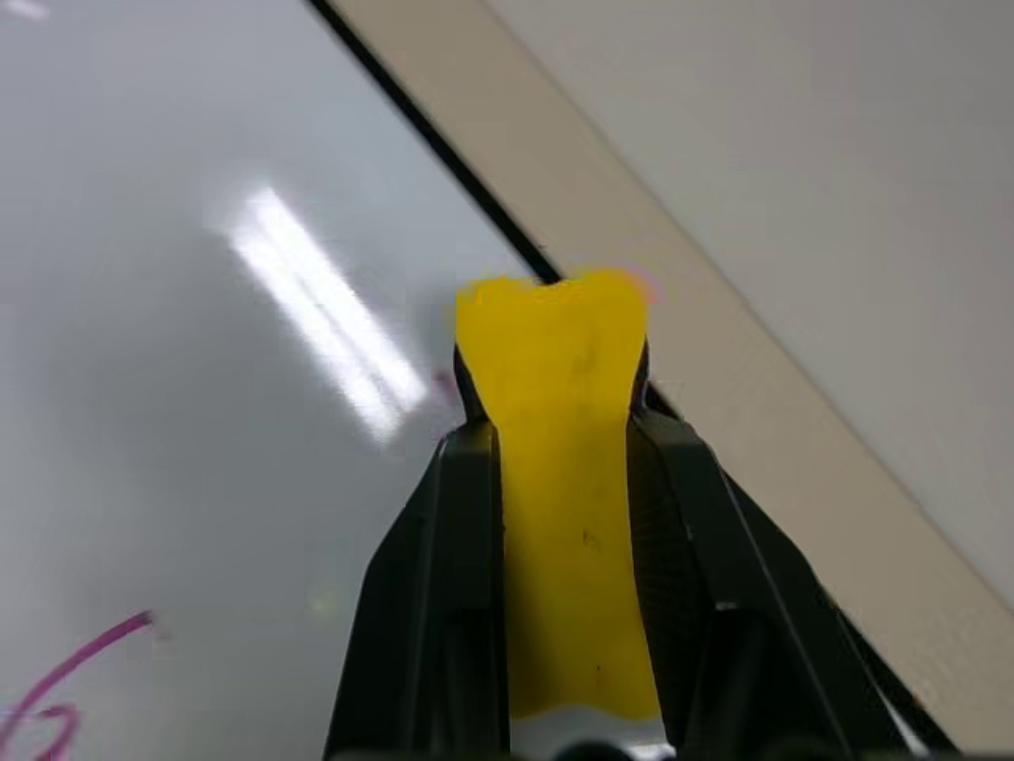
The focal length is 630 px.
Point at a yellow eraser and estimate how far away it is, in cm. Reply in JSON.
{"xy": [558, 476], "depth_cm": 9.1}
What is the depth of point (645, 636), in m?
0.081
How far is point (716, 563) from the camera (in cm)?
6.3
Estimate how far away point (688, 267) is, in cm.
13.3
